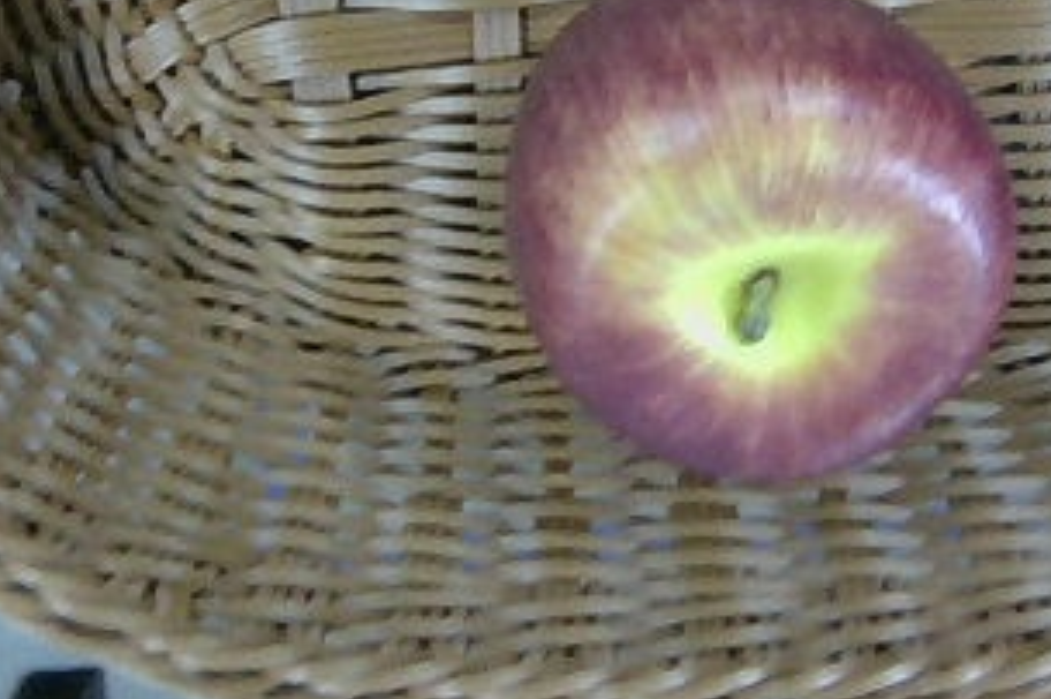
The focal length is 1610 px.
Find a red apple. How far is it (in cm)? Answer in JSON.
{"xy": [758, 188], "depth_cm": 23.4}
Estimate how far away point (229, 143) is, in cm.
29.8
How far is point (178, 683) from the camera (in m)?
0.261
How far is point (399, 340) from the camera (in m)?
0.308
